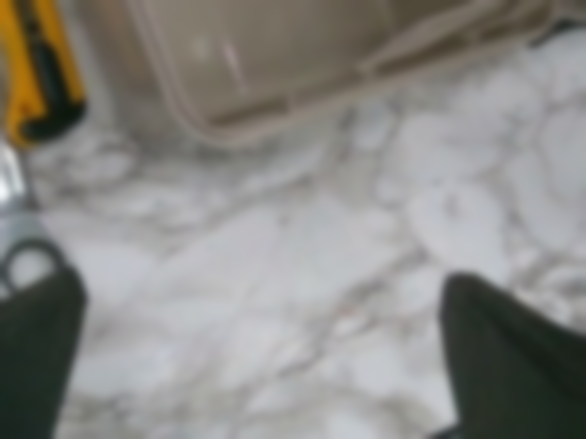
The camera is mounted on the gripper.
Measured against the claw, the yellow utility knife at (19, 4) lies left.
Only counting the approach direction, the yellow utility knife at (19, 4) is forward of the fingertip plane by 7.1 inches.
